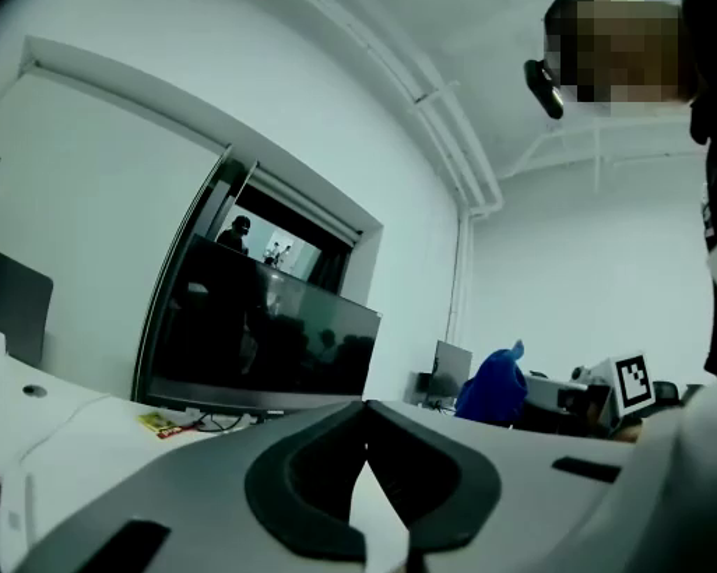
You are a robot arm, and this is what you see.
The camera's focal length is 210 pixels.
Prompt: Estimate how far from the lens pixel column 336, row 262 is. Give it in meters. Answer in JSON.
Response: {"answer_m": 1.31}

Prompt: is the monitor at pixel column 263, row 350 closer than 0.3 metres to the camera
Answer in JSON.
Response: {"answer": false}

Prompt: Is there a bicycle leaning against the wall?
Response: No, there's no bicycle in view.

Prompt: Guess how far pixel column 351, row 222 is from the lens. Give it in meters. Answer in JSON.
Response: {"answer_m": 1.22}

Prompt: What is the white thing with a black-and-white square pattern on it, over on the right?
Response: It's a white box-like object with a printed square marker, like the ones cameras use for tracking.

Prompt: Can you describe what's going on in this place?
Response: This looks like an indoor workspace with white walls and pipes running along the wall and ceiling, seen from low over a pale surface. A dark gripper is in front, with screens and assorted equipment beyond it. Part of a person shows at the upper right, with the face blurred out.

